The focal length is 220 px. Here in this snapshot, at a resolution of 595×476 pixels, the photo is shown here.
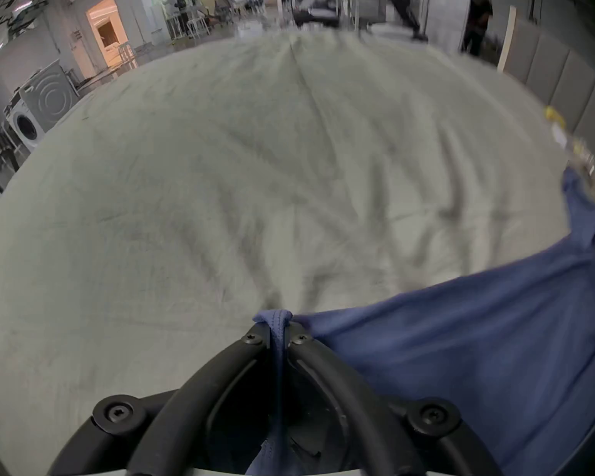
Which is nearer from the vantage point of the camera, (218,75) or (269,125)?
(269,125)

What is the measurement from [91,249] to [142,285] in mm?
79

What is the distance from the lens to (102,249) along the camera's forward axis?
13.6 cm

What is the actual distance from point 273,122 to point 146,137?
16.2 centimetres

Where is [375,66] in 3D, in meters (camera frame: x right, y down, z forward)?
(0.150, -0.307, 0.302)

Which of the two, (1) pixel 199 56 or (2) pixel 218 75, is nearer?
(2) pixel 218 75

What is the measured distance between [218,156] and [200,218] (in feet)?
0.216

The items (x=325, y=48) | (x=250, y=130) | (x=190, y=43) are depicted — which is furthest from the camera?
(x=190, y=43)

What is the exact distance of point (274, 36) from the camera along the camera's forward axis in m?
0.460

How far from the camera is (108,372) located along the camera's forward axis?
9.2 centimetres

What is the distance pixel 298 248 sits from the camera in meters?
0.135

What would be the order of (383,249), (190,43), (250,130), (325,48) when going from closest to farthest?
(383,249)
(250,130)
(325,48)
(190,43)

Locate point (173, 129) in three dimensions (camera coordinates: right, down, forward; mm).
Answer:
(-145, -128, 209)

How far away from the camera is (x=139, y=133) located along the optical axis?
0.217 meters

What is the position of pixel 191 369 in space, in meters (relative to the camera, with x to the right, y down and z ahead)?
(-0.058, 0.076, 0.100)

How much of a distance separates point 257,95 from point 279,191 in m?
0.171

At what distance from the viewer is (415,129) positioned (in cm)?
20.0

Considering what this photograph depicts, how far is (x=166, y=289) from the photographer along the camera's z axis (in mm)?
123

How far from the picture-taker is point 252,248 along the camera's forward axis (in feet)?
0.447

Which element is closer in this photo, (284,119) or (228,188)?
(228,188)

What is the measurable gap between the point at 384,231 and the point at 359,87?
0.739ft

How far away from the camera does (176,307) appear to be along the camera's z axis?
0.118 meters

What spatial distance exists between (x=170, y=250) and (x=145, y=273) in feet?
0.081
